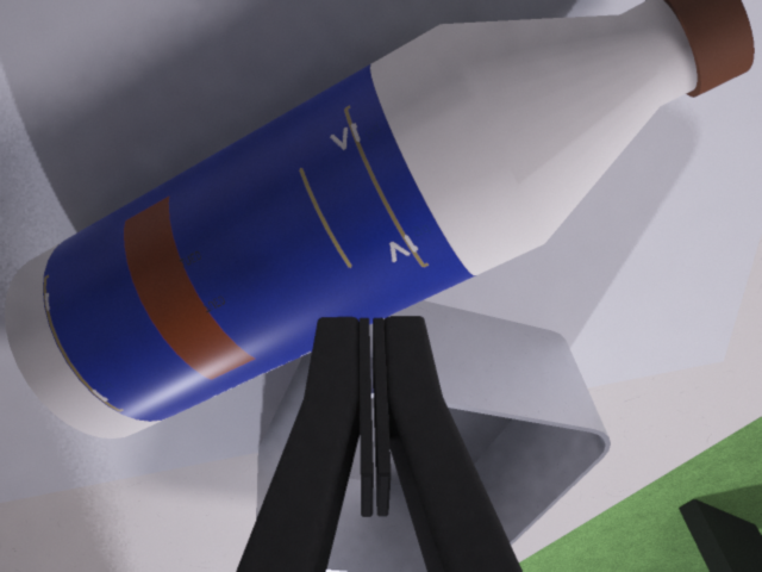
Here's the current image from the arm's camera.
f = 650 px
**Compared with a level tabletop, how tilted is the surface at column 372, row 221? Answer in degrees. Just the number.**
25

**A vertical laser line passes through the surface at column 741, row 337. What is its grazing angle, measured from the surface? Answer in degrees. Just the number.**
90

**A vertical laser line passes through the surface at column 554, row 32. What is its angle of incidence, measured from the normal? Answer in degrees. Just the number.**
81

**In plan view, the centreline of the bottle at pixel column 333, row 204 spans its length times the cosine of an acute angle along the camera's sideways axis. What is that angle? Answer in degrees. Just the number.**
28

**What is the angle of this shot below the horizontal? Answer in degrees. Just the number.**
47

